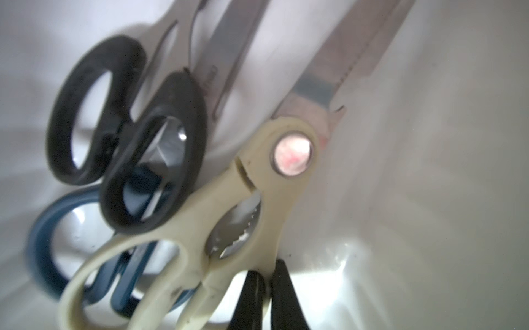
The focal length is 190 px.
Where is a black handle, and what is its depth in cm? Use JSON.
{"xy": [118, 55], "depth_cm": 5.6}
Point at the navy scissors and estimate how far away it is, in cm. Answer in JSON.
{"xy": [127, 265], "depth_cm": 8.0}
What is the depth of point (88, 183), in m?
0.066
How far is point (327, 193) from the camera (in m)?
0.081
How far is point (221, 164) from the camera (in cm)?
7.3
